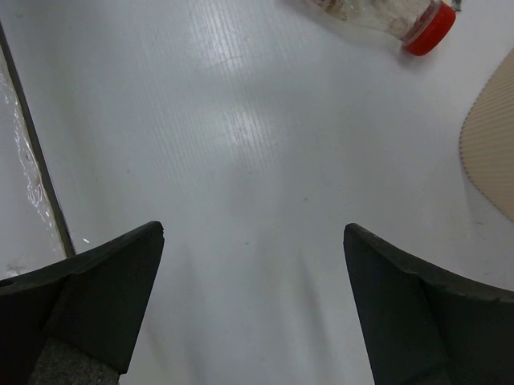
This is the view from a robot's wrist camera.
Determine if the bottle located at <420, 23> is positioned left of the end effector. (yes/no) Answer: No.
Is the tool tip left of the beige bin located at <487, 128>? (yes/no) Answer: Yes.
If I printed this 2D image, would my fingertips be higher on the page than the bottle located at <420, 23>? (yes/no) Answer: No.
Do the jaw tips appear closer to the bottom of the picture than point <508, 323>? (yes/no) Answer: No.
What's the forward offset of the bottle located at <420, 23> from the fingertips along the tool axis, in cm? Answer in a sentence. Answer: Ignoring sideways offset, the bottle located at <420, 23> is ahead of the fingertips along the gripper's axis by 17.9 cm.
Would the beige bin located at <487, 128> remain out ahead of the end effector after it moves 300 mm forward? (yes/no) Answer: No.
